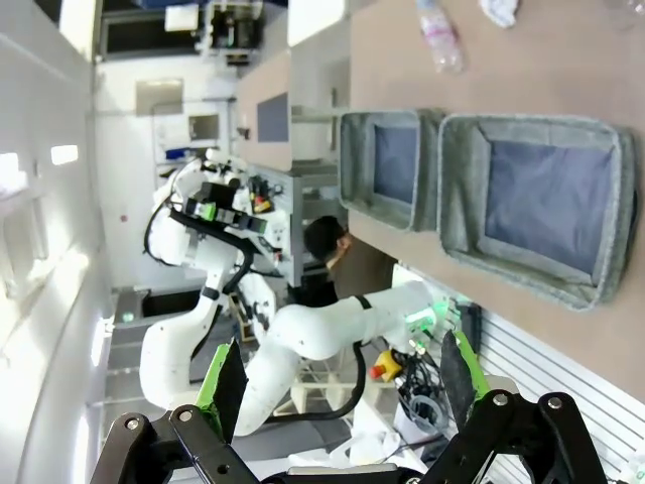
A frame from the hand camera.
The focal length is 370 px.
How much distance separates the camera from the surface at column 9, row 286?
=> Approximately 192 centimetres.
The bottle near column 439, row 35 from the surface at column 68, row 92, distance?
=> Approximately 474 centimetres.
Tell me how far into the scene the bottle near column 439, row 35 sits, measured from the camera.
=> Approximately 53 centimetres.
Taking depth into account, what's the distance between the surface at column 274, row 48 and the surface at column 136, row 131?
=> Approximately 269 centimetres.
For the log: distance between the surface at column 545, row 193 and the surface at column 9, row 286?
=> Approximately 292 centimetres.
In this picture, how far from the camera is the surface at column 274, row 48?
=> Approximately 415 centimetres.
